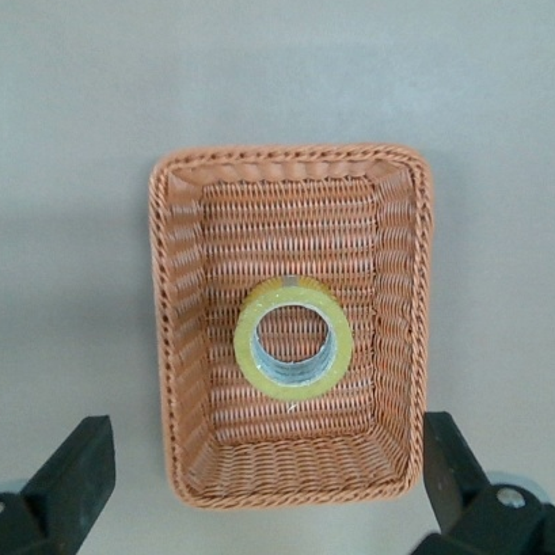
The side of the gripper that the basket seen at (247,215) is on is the left.
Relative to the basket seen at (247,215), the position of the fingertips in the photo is lower.
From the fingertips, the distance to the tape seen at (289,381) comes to 13.6 inches.
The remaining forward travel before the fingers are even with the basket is 13.8 inches.
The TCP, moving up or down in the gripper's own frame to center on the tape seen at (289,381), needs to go 4.8 inches down.
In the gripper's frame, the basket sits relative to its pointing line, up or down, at 1.4 inches up.
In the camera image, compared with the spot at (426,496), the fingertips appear higher.
